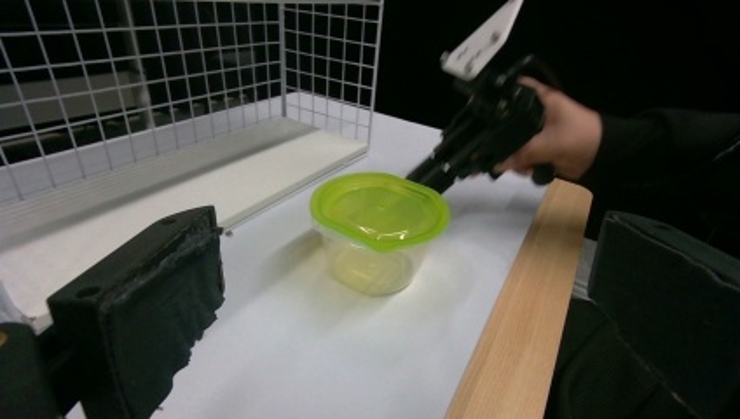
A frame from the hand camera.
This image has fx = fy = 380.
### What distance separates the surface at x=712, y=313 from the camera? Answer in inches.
Depth: 2.5 in.

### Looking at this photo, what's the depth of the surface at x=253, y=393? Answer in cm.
Somewhere near 21.5 cm.

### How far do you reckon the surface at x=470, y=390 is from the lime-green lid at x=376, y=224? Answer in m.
About 0.132 m apart.

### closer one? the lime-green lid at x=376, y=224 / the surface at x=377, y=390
It looks like the surface at x=377, y=390 is nearer.

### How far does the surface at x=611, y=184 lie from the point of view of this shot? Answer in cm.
Depth: 37.3 cm.

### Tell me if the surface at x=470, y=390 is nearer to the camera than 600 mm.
yes

